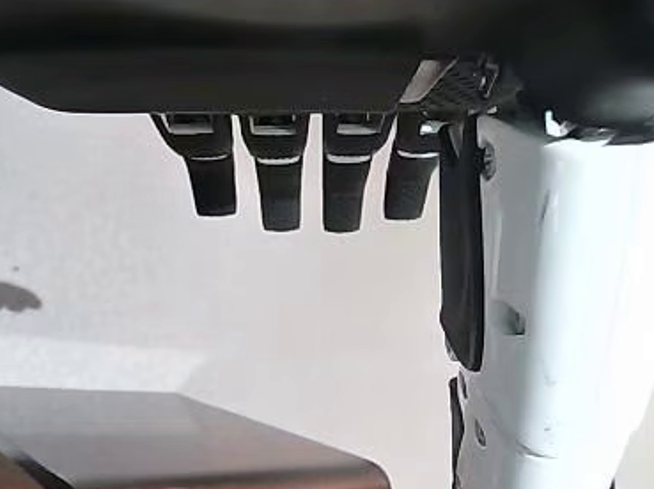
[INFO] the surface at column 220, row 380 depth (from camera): 77.4 cm.
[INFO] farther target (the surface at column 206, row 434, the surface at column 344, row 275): The surface at column 344, row 275.
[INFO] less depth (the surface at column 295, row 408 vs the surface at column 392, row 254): The surface at column 295, row 408.
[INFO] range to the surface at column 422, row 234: 114.7 cm.
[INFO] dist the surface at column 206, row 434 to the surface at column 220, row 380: 30.2 cm.
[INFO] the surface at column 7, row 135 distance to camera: 63.6 cm.
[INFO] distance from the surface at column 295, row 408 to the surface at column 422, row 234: 46.0 cm.
